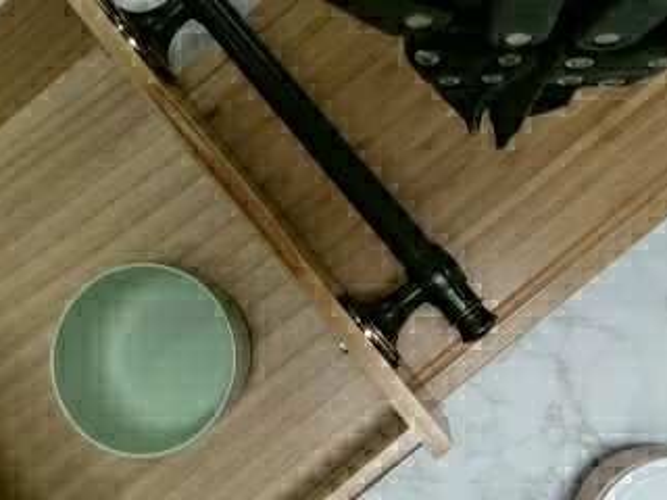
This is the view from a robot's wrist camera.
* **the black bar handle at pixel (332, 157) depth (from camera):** 374 mm
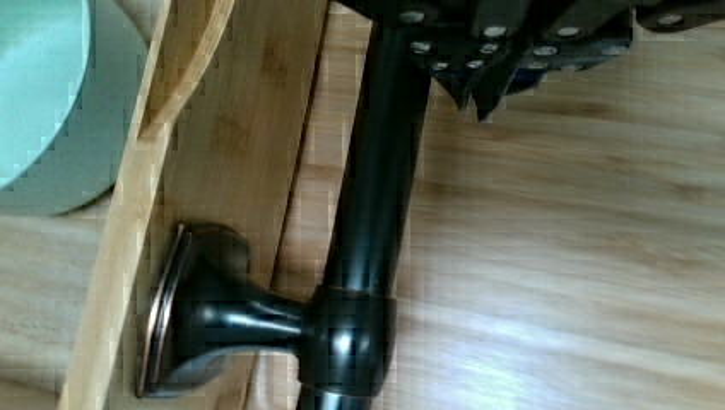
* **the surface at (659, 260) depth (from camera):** 204 mm
